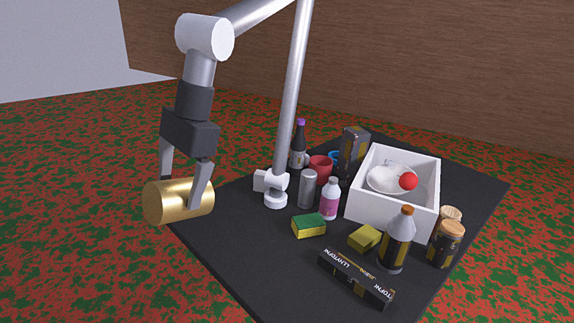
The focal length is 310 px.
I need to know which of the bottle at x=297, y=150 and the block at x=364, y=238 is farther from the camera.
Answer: the bottle
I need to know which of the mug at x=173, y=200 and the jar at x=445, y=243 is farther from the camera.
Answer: the jar
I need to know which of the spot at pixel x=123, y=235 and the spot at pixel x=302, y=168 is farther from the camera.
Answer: the spot at pixel x=123, y=235
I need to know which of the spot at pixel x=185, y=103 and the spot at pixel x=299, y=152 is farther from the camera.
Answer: the spot at pixel x=299, y=152
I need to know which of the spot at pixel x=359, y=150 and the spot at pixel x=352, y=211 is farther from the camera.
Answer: the spot at pixel x=359, y=150
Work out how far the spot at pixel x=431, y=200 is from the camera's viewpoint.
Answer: approx. 101.5 cm
